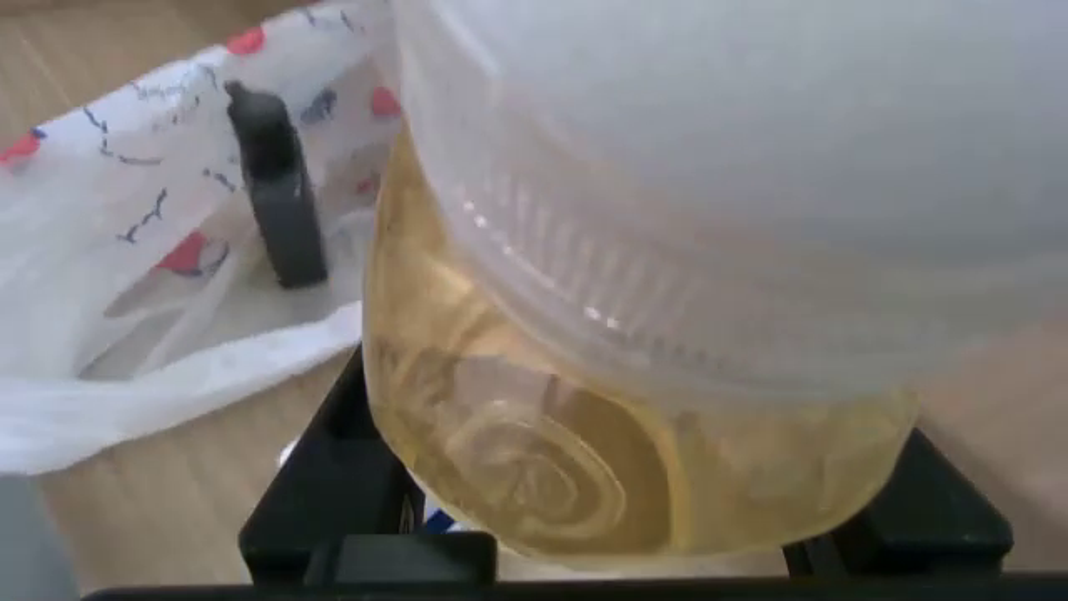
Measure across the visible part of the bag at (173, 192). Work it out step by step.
Real span ≈ 18.0 cm
Edge pixels: (128, 85), (256, 390)
Span in the image = √((256 - 128)² + (390 - 85)²) = 331 px
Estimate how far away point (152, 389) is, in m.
0.269
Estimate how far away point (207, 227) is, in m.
0.383
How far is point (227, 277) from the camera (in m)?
0.374
